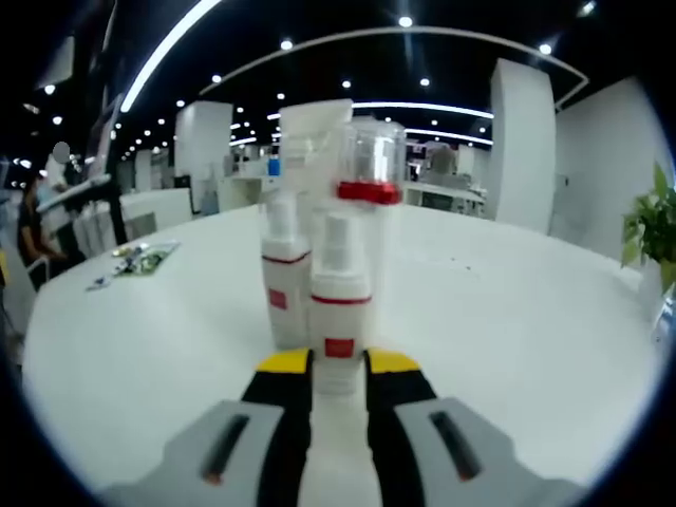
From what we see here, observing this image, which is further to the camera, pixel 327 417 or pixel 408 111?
pixel 408 111

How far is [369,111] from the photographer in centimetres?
483.4

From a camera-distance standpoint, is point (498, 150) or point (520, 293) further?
point (498, 150)

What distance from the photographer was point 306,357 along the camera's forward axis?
3.75 inches

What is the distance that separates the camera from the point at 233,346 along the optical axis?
0.519 feet

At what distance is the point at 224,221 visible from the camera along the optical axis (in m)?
0.552

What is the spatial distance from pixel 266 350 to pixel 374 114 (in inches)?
236.72

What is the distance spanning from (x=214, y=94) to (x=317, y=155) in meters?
5.282

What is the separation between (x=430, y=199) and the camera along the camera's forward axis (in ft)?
9.278

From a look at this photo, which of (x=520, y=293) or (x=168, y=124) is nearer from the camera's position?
(x=520, y=293)

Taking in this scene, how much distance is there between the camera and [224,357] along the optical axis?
146mm

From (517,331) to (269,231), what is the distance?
0.257 m

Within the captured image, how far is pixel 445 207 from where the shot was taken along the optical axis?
279.3 cm

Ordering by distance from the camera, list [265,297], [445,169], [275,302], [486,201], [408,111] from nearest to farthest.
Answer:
[275,302], [265,297], [486,201], [445,169], [408,111]

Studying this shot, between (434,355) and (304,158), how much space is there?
182mm

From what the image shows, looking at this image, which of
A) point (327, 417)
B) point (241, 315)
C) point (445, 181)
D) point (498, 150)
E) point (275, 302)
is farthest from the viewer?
point (445, 181)

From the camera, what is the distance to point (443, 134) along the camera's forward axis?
4811 millimetres

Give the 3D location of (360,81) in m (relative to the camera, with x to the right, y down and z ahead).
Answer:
(0.433, -3.267, 3.310)

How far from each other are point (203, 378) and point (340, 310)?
12.3 cm

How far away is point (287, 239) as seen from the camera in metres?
0.131

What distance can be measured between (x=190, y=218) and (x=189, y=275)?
1.937 metres

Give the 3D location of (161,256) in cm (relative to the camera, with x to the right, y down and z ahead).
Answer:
(-32.5, 0.8, 31.1)

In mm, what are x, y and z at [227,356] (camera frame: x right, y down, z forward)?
(-89, 84, 148)
